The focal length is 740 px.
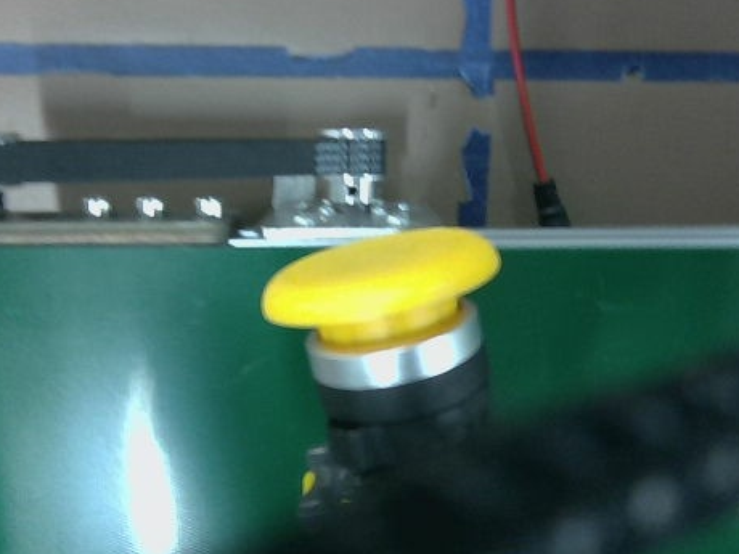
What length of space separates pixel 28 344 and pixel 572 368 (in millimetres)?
142

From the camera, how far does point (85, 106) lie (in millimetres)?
250

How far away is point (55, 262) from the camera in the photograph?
188 mm

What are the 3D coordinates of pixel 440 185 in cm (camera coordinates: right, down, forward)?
(2.5, -3.2, 25.9)

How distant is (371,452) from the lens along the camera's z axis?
0.140 m

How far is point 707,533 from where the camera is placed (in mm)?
201

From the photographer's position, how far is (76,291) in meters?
0.190

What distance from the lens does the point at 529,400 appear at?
198 millimetres

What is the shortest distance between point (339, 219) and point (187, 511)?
0.091 metres

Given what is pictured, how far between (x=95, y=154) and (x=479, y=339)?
0.112 meters

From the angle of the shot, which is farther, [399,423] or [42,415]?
[42,415]

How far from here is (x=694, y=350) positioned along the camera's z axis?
0.196m

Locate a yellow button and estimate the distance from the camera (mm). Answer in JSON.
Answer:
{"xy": [381, 278], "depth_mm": 141}

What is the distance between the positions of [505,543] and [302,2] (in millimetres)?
190

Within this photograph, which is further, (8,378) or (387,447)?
(8,378)

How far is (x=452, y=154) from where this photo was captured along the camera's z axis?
257mm

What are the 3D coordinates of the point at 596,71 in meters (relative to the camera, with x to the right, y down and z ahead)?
(0.077, -0.069, 0.252)

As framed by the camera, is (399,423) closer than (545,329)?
Yes
